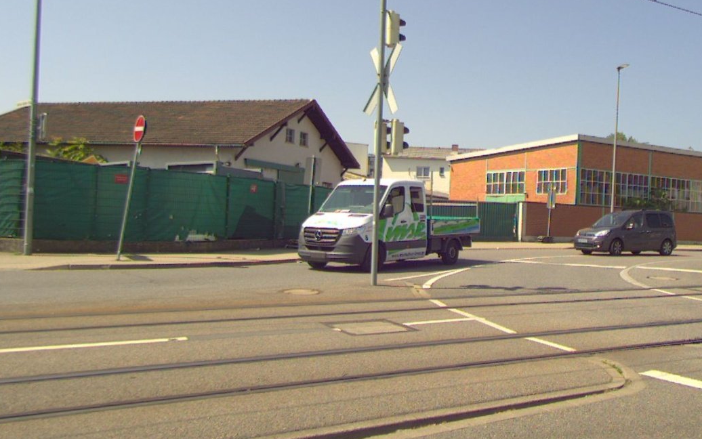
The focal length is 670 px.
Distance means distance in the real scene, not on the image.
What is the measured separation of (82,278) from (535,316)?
8375 mm

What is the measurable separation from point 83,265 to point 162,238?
3889mm

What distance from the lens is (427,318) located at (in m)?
8.32

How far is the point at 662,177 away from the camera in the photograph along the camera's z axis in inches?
1687

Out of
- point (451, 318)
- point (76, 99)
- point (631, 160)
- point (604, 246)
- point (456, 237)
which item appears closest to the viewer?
point (451, 318)

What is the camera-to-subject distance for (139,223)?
60.4ft

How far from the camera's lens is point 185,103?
4190 centimetres

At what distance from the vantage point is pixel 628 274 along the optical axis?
14.9 m

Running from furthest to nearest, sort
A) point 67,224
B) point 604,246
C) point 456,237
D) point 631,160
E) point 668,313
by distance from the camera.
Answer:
point 631,160, point 604,246, point 456,237, point 67,224, point 668,313

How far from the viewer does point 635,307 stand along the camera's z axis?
9.85 metres

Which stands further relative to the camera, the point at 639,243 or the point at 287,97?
the point at 287,97

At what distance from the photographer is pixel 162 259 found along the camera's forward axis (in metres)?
15.8

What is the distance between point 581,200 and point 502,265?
63.8ft

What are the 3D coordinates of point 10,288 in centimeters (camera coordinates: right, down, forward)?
(-538, 106, 1132)

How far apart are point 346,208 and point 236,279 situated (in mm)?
4389

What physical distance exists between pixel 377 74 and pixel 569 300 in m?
5.09

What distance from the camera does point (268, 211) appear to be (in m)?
22.1

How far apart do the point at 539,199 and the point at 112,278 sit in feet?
80.8

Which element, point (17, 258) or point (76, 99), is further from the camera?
point (76, 99)

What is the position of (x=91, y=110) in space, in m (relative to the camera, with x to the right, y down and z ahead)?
(-15.95, -6.57, 43.35)

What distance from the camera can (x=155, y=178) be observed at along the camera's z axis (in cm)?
1848

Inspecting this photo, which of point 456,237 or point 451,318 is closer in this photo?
point 451,318

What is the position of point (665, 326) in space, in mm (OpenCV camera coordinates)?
(4045, 1332, 8242)
